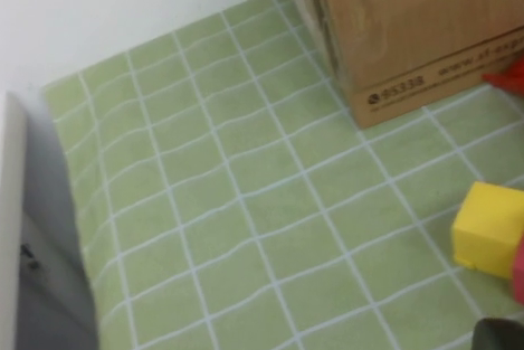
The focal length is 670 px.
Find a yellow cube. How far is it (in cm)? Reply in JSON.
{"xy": [495, 213], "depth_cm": 36.8}
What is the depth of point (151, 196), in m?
0.518
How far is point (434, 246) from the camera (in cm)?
40.9
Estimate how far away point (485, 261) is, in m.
0.377
